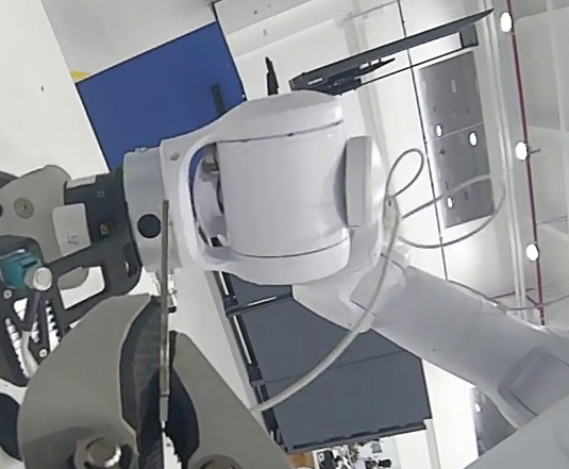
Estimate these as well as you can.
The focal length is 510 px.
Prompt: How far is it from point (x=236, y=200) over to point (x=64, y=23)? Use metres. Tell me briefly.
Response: Estimated: 3.05 meters.

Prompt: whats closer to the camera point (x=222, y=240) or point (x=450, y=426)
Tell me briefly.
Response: Point (x=222, y=240) is nearer.

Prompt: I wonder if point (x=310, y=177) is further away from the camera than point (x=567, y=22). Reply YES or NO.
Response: NO.

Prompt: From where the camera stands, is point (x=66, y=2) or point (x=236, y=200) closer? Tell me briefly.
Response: point (x=236, y=200)

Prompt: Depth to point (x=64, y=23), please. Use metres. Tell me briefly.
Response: I'd estimate 2.87 meters.

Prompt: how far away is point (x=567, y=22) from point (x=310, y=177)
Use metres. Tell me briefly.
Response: I'd say 6.01 meters.

